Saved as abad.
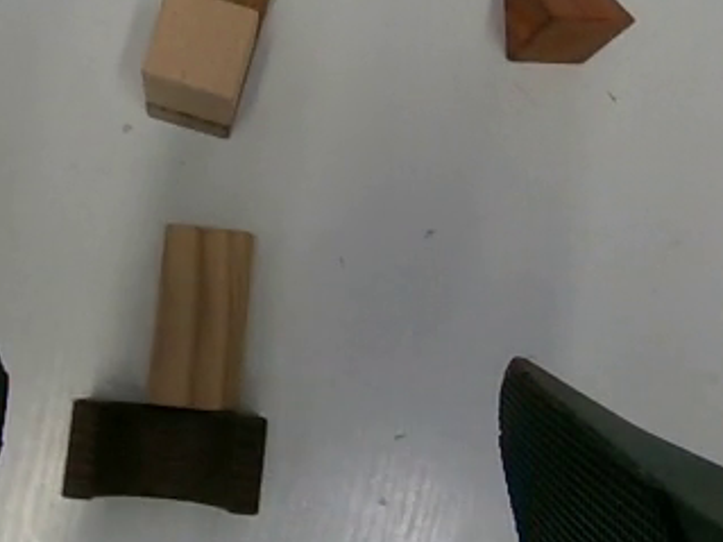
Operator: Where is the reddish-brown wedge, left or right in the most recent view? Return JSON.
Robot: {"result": "right"}
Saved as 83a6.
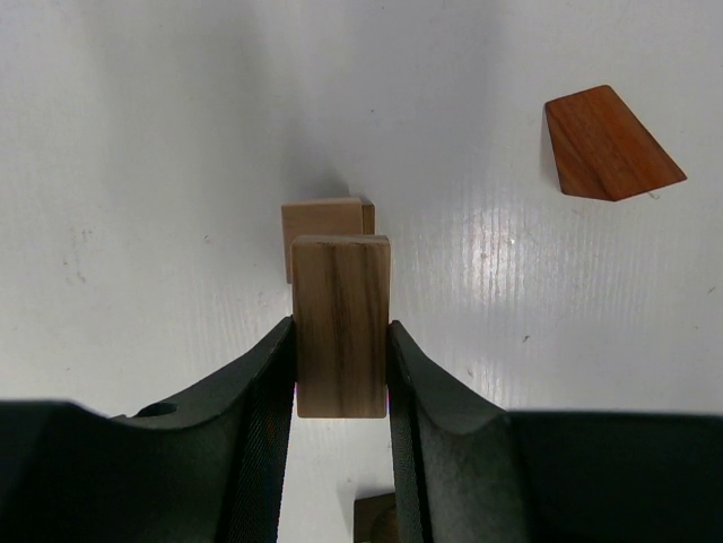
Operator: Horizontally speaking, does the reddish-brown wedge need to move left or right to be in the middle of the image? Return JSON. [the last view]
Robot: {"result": "left"}
